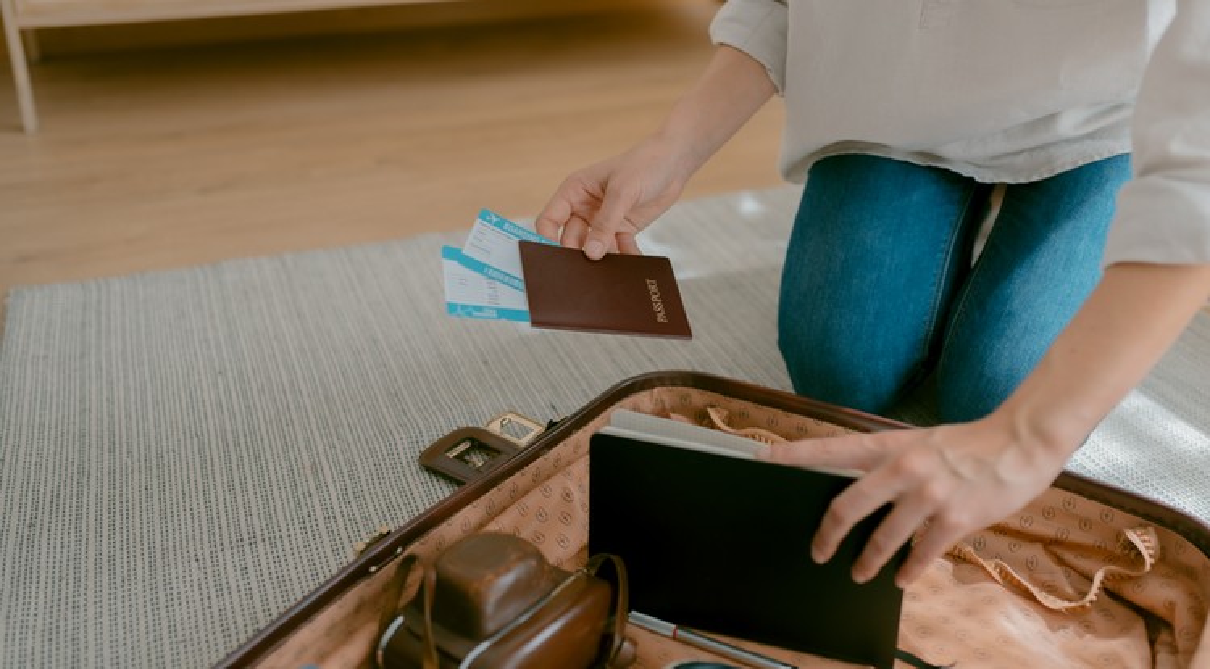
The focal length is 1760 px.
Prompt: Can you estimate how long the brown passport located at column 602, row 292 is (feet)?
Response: I'd guess 0.4 feet.

